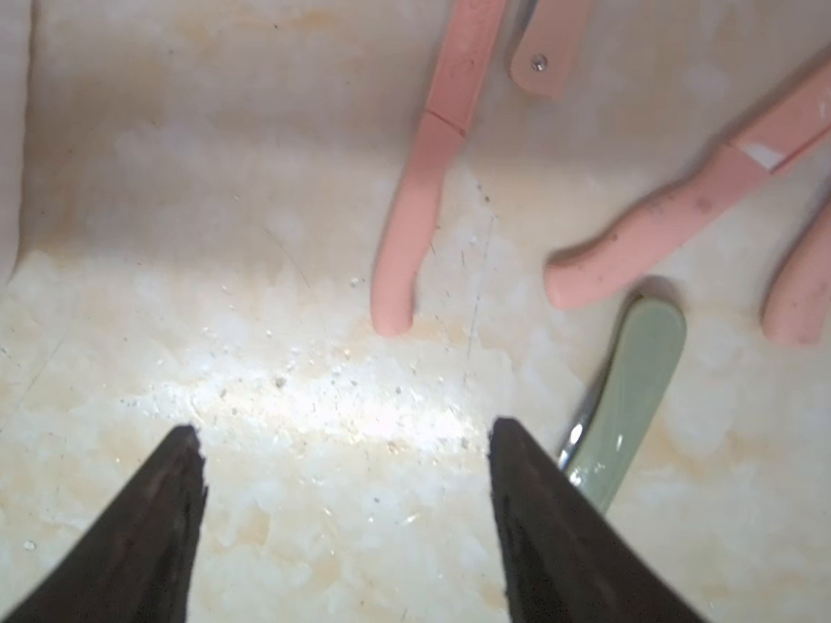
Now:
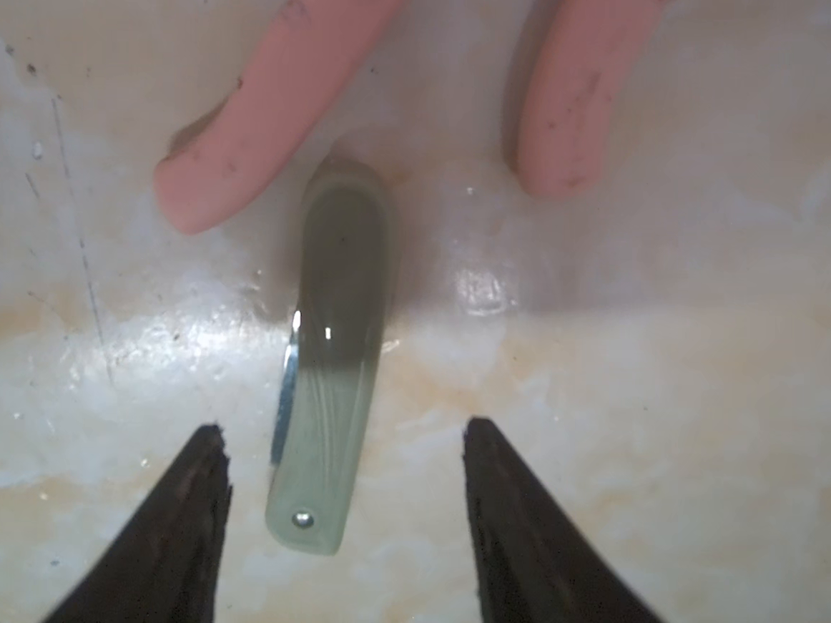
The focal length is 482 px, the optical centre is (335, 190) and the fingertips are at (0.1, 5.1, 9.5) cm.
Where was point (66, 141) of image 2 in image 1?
[491, 239]
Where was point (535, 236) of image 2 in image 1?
[764, 368]
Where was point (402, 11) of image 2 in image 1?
[712, 223]
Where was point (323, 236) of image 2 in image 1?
[638, 331]
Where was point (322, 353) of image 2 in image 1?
[612, 406]
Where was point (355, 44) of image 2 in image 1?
[684, 234]
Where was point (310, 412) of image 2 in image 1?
[594, 441]
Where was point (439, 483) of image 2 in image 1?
[661, 523]
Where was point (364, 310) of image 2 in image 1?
[648, 384]
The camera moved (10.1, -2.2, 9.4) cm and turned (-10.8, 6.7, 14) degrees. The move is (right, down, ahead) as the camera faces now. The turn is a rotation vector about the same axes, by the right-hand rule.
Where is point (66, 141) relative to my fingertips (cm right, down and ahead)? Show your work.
Same point in image 1: (491, 239)
Lens distortion: small
With the camera's turn undone = (491, 239) rotated by (10.8, -6.7, -14) degrees = (428, 117)
Parallax in x = 428 - 66 = 362 px
Pixels from centre = 428 - 335 = 93 px
Depth = (focal length * move right - pixels from centre * move ahead) / parallax = (482 * 10.1 - 93 * 9.4) / 362 = (4868.2 - 874.2) / 362 = 3994 / 362 = 11.0 cm
Right of the camera = (x - centre x) * depth / focal length = (66 - 335) * 11.0 / 482 = -6.1 cm
Down from the camera = (y - centre y) * depth / focal length = (141 - 190) * 11.0 / 482 = -1.1 cm
From the fingertips = (right, down, depth) - fingertips = (-6.1, -1.1, 11.0) - (0.1, 5.1, 9.5) = (-6.2, -6.2, 1.5) cm
Between the fingers? no
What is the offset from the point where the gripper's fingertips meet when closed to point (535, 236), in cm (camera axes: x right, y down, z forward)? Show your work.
Same point in image 1: (764, 368)
Lens distortion: small
With the camera's turn undone = (764, 368) rotated by (10.8, -6.7, -14) degrees = (678, 172)
Parallax in x = 678 - 535 = 143 px
Pixels from centre = 678 - 335 = 343 px
Depth = (focal length * move right - pixels from centre * move ahead) / parallax = (482 * 10.1 - 343 * 9.4) / 143 = (4868.2 - 3224.2) / 143 = 1644 / 143 = 11.5 cm
Right of the camera = (x - centre x) * depth / focal length = (535 - 335) * 11.5 / 482 = 4.8 cm
Down from the camera = (y - centre y) * depth / focal length = (236 - 190) * 11.5 / 482 = 1.1 cm
From the fingertips = (right, down, depth) - fingertips = (4.8, 1.1, 11.5) - (0.1, 5.1, 9.5) = (4.7, -4.0, 2.0) cm
Between the fingers? no
